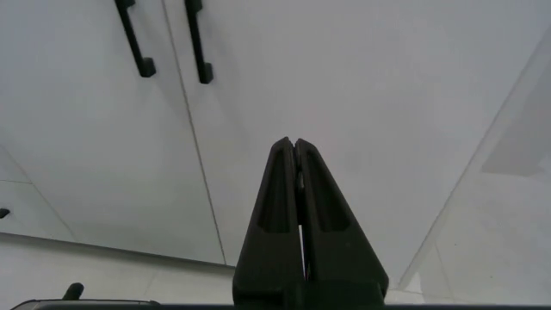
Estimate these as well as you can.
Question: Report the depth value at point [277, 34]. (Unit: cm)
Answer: 30.4

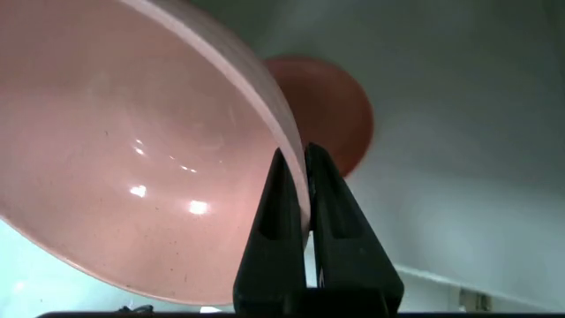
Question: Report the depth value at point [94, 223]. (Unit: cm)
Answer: 15.2

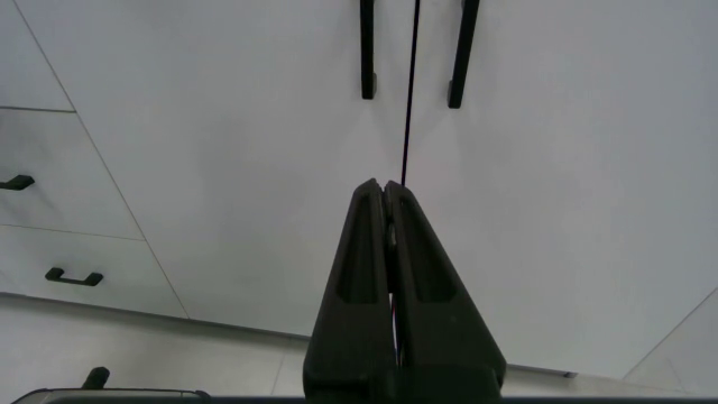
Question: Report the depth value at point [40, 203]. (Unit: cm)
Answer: 54.5

